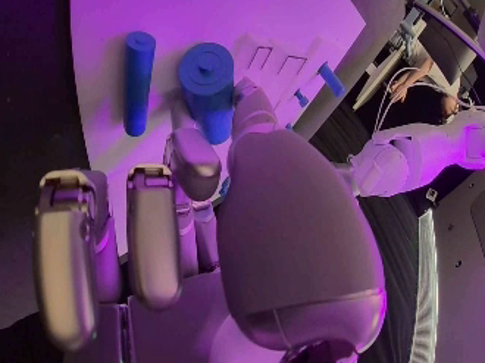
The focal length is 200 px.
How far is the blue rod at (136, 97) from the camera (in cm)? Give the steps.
Physical size ~ 4.8 cm
Opposite edges: (135, 136), (140, 33)
Size in the image = sqrt((140 - 135)**2 + (136 - 33)**2) = 103 px
Distance = focal length * physical size / size in the image = 200 * 4.8 / 103 = 9.3 cm
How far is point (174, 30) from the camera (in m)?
0.097
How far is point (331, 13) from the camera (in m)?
0.180
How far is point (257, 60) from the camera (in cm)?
14.2
